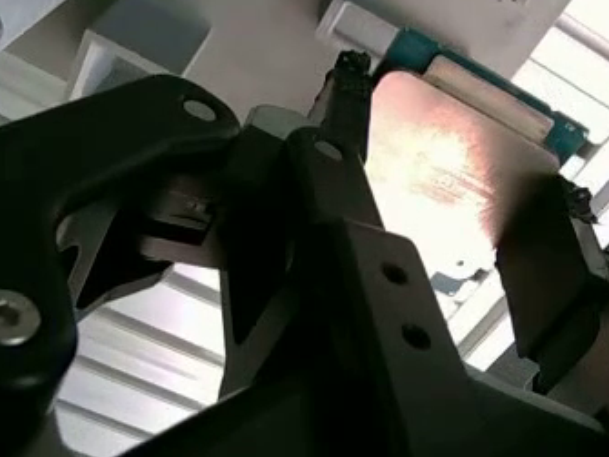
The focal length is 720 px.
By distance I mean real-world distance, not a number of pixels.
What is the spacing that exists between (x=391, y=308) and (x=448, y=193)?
71 millimetres

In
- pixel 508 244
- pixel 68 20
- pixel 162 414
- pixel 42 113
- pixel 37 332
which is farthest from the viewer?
pixel 162 414

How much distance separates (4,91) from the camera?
0.310 metres

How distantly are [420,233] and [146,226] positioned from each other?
67 mm

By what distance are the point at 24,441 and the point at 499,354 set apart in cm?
32.4

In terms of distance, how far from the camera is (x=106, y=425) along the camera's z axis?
1.423ft

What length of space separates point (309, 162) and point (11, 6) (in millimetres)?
104

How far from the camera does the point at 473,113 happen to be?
136 millimetres

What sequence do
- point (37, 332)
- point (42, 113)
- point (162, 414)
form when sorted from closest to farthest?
point (37, 332) < point (42, 113) < point (162, 414)

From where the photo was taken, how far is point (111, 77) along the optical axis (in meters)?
0.284

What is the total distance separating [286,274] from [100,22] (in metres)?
0.179

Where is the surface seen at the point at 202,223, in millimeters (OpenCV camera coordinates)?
(-14, -1, 108)

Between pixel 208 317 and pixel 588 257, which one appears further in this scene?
pixel 208 317

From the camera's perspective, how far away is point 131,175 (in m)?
0.095

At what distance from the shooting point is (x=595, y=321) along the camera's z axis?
117mm

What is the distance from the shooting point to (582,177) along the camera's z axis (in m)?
0.298

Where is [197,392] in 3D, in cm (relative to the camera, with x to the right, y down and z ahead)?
(-5.7, 8.9, 40.8)

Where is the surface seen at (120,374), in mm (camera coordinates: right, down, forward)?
(-98, 78, 407)

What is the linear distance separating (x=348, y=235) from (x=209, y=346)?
308 millimetres

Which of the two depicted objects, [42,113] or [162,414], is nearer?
[42,113]

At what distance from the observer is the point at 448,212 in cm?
14.9

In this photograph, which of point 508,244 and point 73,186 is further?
point 508,244

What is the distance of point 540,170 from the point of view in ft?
0.464
